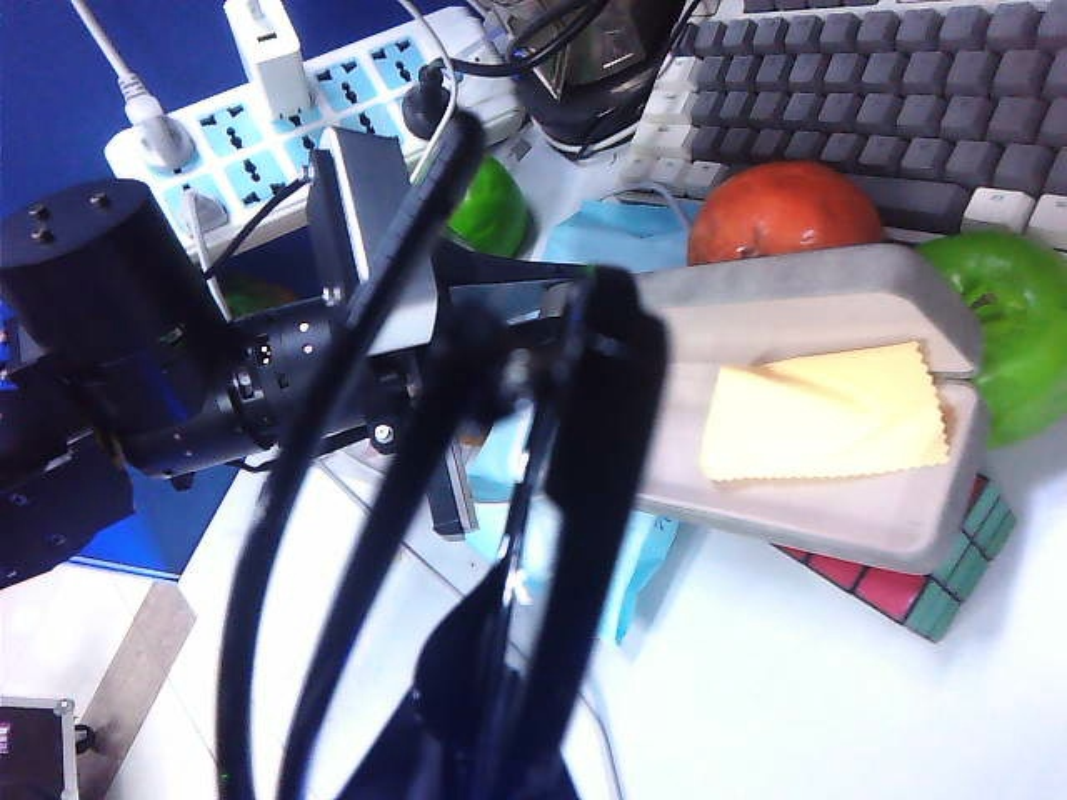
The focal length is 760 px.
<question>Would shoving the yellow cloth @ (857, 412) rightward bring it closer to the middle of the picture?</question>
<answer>no</answer>
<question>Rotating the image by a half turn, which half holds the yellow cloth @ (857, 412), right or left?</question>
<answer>left</answer>
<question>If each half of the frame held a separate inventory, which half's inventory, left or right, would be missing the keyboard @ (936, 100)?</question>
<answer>left</answer>
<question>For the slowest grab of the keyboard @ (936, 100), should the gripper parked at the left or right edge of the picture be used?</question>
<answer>left</answer>
